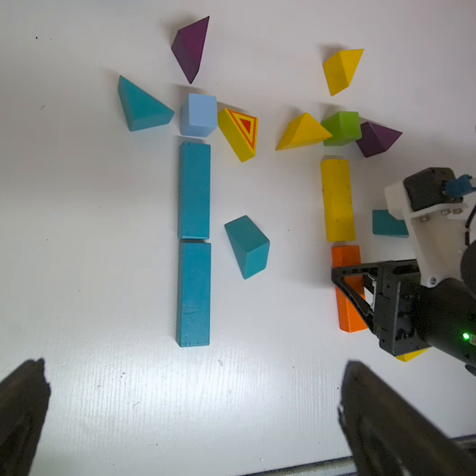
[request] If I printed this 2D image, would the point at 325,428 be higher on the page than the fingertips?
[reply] No.
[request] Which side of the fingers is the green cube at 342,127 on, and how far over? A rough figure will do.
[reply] Looks like 17 cm to the right.
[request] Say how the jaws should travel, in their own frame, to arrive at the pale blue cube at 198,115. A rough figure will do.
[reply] Go 0 cm to the right, 3 cm up and 23 cm forward.
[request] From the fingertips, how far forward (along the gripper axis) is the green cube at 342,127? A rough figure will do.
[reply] 28 cm ahead.
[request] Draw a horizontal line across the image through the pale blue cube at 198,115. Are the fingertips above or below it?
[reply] In the image, the fingertips are below the pale blue cube at 198,115.
